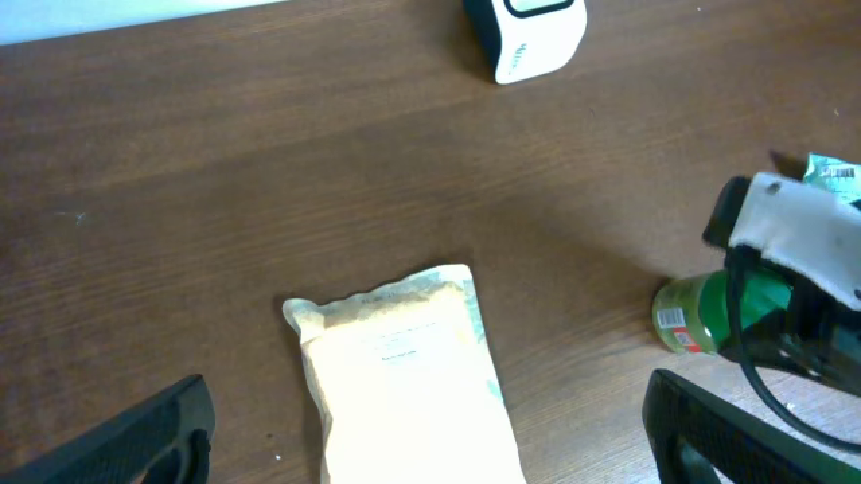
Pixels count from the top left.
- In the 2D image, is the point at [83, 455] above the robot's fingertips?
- No.
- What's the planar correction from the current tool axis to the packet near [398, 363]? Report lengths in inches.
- To center the packet near [398, 363] on the tool axis, the gripper moves 0.9 in to the left and 6.0 in down.
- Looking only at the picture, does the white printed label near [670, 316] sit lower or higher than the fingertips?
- In the picture, the white printed label near [670, 316] appears higher than the fingertips.
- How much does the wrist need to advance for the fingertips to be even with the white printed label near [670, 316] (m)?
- 0.227 m more.
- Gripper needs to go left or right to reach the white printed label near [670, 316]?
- That's right.
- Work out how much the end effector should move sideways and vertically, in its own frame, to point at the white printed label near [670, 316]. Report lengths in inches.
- Move 7.8 in to the right and 5.6 in down.
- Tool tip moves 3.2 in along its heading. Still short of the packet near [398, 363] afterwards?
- yes
